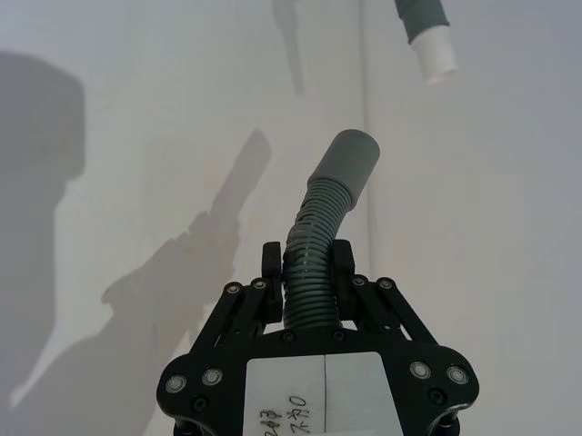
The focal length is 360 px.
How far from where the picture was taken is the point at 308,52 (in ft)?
1.024

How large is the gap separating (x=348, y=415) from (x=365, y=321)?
50 mm

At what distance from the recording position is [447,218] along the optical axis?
508 millimetres

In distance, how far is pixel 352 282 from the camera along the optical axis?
0.147 m

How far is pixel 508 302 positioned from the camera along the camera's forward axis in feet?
1.491

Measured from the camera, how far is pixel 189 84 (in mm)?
213

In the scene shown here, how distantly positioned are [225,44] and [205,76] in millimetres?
32

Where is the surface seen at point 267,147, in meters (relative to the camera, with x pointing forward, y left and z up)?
(0.263, 0.018, 0.052)

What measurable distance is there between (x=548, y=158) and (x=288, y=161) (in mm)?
373

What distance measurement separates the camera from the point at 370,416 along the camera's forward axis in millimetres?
93

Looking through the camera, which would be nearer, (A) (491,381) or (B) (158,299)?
(B) (158,299)

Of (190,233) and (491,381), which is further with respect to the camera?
(491,381)

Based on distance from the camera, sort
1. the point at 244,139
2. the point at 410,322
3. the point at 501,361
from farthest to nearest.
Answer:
the point at 501,361, the point at 244,139, the point at 410,322

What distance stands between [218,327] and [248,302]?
0.050 ft

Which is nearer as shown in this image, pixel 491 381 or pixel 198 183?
pixel 198 183

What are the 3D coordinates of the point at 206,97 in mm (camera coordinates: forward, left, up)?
(223, 54, 75)

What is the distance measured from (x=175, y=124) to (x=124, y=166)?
0.040 metres

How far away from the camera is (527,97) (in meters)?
0.467

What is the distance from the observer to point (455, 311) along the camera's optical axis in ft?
1.615

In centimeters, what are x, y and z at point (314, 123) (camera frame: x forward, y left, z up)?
(31.0, -1.9, 8.2)

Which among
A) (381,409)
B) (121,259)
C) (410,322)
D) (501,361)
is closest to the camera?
(381,409)

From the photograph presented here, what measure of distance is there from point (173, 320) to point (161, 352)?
0.018 metres

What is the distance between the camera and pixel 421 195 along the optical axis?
1.717 feet
